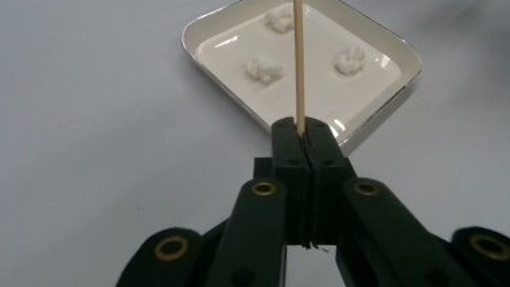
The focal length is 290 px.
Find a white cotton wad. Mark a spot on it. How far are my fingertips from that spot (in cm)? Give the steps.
Where the fingertips would meet: pixel (293, 144), depth ≈ 11.4 cm
White cotton wad: pixel (350, 61), depth ≈ 23.2 cm
Forward = object depth - fingertip depth = 23.2 - 11.4 = 11.8 cm
Right of the fingertips ≈ 5.6 cm
Down from the fingertips ≈ -5.8 cm
Straight-line distance = sqrt(forward^2 + right^2 + down^2) = sqrt(11.8^2 + 5.6^2 + (-5.8)^2) = 14.3 cm
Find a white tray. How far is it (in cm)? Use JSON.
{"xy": [229, 35], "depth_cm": 25.0}
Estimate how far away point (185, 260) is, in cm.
5.4
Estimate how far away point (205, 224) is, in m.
0.160
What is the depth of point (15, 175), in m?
0.164
